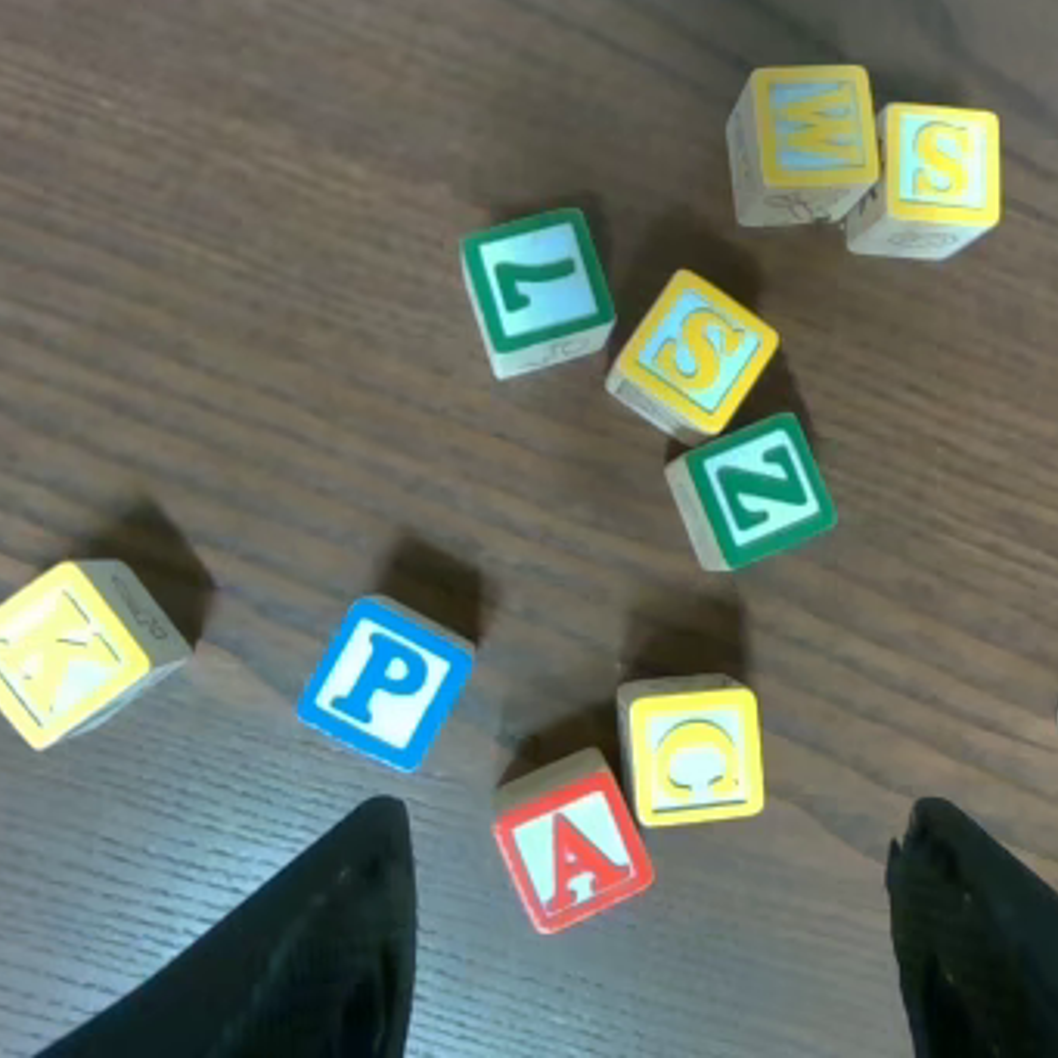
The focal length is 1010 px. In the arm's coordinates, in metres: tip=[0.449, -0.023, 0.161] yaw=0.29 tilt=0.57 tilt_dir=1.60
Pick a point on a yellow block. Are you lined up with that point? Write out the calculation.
Yellow block: at (690, 752)
Going straight down, the gripper lands at: (537, 691)
Gap right in the picture ~ 0.034 m
Gap up in the picture ~ -0.011 m
Picture right, in the arm's axes = (cos(yaw), sin(yaw)) = (cos(0.29), sin(0.29)) = (0.958, 0.286)
Picture up, in the arm's axes = (-sin(yaw), cos(yaw)) = (-0.286, 0.958)
Move = gap right * picture right + gap up * picture up = 0.034 * (0.958, 0.286) + (-0.011) * (-0.286, 0.958) = (0.036, -0.001) m
Target = tip + move = (0.449, -0.023) + (0.036, -0.001) = (0.485, -0.024) m
Length of the move = sqrt(0.036**2 + (-0.001)**2) = 0.036 m
Lined up (within 0.02 m)? 0.036 >= 0.02, so no
